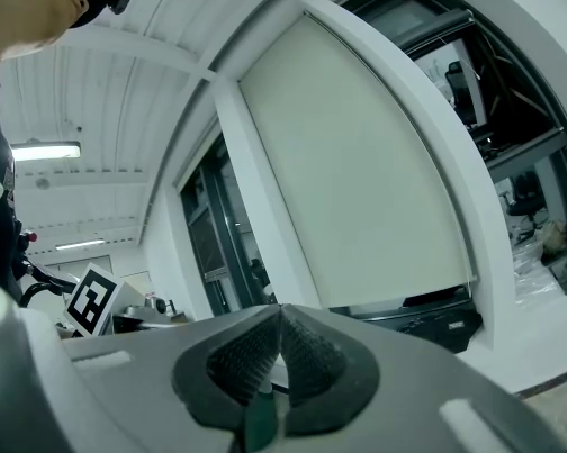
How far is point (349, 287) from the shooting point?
30.04 inches

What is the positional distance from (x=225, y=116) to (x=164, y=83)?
0.818 m

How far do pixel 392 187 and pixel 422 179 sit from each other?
0.410 ft

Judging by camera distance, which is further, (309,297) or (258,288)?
(258,288)

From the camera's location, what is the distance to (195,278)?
2055 millimetres

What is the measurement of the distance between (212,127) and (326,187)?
4.540ft

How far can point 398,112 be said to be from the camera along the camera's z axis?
54.3 centimetres

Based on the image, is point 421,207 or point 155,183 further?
point 155,183

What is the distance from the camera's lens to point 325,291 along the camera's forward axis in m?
0.845

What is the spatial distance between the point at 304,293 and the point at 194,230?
1893 mm

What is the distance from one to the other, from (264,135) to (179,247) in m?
1.844

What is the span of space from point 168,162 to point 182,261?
1.292 m

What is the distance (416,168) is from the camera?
1.775 ft

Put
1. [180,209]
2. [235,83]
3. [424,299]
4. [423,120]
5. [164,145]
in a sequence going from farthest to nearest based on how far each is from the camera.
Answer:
1. [180,209]
2. [164,145]
3. [235,83]
4. [424,299]
5. [423,120]

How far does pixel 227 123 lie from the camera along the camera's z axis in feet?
3.416

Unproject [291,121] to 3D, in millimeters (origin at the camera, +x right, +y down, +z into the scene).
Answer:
(46, -590, 866)

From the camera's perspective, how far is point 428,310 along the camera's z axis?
2.324 feet

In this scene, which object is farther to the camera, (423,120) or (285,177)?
(285,177)

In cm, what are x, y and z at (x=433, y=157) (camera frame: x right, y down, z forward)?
(57.6, -26.3, 49.5)

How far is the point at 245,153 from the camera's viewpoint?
0.953 meters

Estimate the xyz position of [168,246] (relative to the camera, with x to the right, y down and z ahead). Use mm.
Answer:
(-1652, 293, 2168)

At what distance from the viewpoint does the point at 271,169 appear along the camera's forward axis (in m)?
0.988

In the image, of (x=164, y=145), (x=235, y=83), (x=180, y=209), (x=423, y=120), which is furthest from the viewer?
(x=180, y=209)
